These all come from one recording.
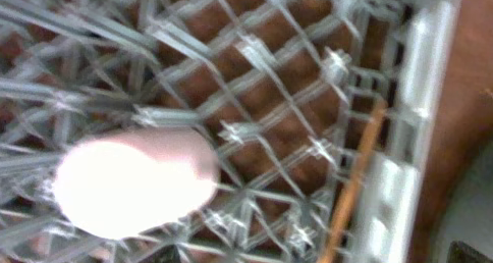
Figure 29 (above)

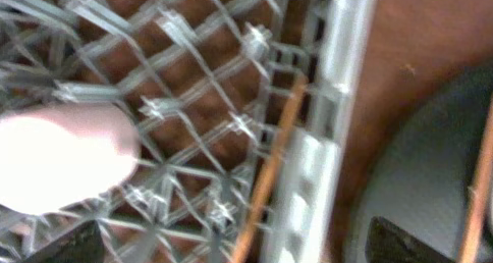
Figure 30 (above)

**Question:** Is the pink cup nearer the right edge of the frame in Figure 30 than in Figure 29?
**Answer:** No

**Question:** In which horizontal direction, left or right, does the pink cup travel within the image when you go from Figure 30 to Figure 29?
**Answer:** Right

